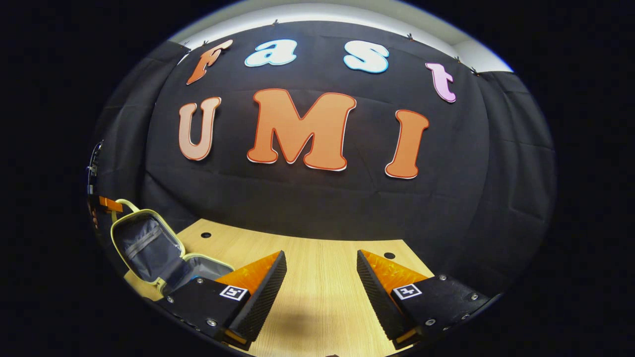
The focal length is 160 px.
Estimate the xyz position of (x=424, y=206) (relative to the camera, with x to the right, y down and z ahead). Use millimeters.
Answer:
(482, 118, 617)

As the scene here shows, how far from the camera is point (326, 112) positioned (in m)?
0.490

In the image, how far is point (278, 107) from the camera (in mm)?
486

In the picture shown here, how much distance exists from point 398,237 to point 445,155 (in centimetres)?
49.9

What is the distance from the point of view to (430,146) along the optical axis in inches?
20.74

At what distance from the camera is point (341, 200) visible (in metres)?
0.609

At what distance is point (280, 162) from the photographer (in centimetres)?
55.3

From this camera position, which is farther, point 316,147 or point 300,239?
point 300,239

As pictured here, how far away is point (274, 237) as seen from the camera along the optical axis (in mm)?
683

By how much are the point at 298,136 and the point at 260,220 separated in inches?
17.56

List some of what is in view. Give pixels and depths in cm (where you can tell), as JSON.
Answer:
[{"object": "suitcase", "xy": [149, 250]}, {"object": "tabletop", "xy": [317, 292], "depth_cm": 39.0}]

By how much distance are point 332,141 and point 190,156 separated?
643mm

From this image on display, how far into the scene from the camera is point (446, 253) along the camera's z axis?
72.5 cm

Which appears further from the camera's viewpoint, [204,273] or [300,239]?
[300,239]

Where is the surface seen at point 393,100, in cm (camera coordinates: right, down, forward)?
(27.2, -34.9, 47.4)

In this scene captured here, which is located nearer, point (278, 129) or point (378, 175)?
point (278, 129)

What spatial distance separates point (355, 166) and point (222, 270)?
0.614 metres

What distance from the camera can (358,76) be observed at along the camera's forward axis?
45.0 centimetres
